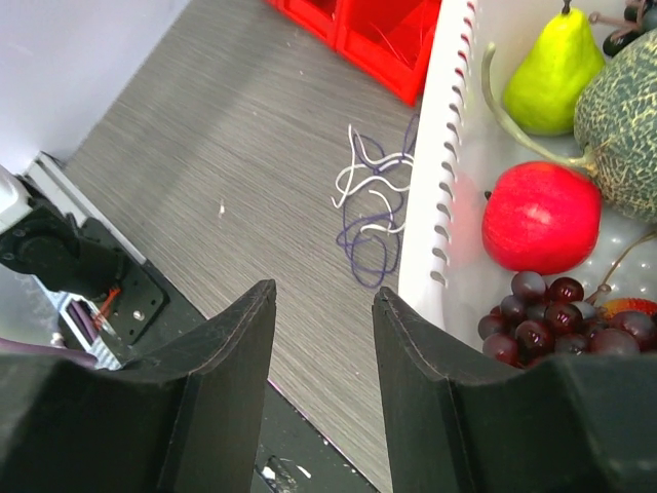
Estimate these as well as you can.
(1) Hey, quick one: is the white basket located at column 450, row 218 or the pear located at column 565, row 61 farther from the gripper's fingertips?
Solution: the pear
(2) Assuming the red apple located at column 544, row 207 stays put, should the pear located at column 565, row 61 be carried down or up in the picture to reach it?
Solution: down
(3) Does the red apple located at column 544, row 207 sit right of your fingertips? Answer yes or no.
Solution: yes
